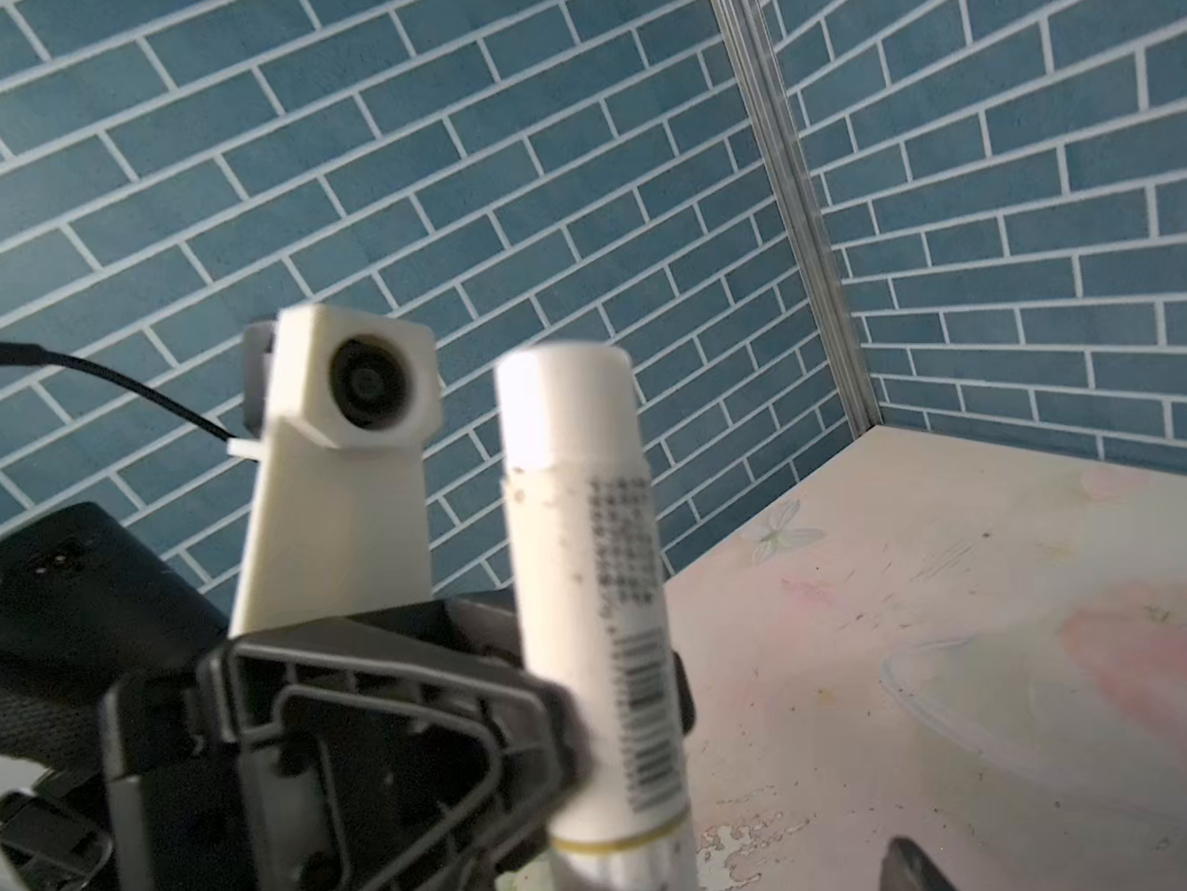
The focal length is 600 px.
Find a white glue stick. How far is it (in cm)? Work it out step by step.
Location: (579, 486)
Endpoints: (523, 655), (669, 637)
Apparent size = sqrt((669 - 523)^2 + (655 - 637)^2) = 147 px
Actual size ≈ 2.4 cm
Distance = focal length * actual size / apparent size = 600 * 2.4 / 147 = 9.8 cm
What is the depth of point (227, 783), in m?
0.125
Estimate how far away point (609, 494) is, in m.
0.097
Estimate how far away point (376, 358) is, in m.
0.152
